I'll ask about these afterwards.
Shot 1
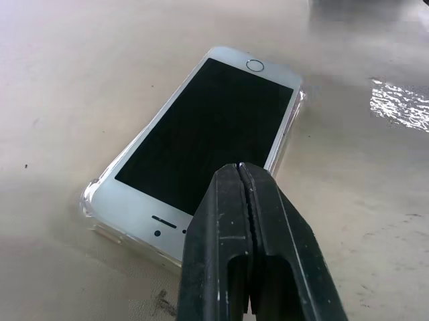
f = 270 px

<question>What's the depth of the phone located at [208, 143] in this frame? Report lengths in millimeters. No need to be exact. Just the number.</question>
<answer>118</answer>
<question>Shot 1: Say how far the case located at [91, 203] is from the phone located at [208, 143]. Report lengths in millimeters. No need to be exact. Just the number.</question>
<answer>53</answer>
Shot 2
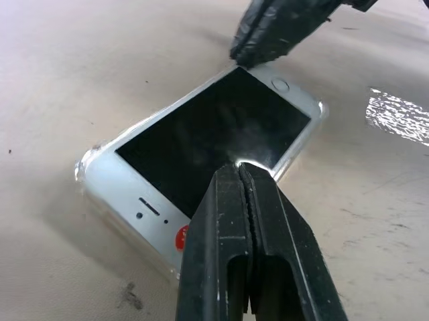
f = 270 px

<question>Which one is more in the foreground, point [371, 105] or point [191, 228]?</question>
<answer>point [191, 228]</answer>
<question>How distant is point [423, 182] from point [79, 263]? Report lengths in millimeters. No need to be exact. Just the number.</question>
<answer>162</answer>
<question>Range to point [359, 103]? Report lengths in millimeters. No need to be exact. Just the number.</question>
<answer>166</answer>
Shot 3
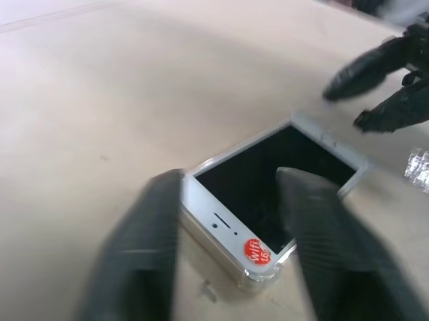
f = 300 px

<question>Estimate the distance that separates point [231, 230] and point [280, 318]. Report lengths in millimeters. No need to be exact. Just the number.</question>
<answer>36</answer>
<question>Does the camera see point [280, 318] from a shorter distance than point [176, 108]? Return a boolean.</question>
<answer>true</answer>
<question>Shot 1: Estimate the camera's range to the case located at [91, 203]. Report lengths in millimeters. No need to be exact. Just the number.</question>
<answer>96</answer>
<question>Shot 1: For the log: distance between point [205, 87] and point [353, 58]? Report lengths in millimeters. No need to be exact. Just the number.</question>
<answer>119</answer>
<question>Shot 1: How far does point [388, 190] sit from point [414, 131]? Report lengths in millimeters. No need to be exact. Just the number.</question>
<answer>54</answer>
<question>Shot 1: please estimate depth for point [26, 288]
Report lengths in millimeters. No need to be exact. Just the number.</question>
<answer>85</answer>
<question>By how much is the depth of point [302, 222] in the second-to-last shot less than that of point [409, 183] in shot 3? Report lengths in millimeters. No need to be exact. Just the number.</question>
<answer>114</answer>
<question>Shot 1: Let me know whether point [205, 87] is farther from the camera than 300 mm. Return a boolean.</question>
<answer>false</answer>
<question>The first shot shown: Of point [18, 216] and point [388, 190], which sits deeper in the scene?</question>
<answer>point [388, 190]</answer>
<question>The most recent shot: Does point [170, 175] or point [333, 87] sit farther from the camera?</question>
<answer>point [333, 87]</answer>
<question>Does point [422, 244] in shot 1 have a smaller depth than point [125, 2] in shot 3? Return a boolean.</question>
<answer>true</answer>
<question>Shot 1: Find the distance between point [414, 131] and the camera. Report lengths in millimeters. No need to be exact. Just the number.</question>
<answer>150</answer>
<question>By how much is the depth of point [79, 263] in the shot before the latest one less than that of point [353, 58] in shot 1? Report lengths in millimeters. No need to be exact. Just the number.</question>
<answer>95</answer>
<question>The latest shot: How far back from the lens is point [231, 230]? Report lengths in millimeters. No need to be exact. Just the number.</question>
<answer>120</answer>
